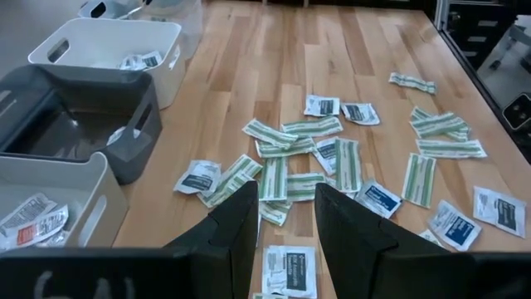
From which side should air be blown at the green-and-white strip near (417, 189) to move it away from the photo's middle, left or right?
left
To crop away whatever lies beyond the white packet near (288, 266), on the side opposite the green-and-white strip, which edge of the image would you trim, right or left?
left
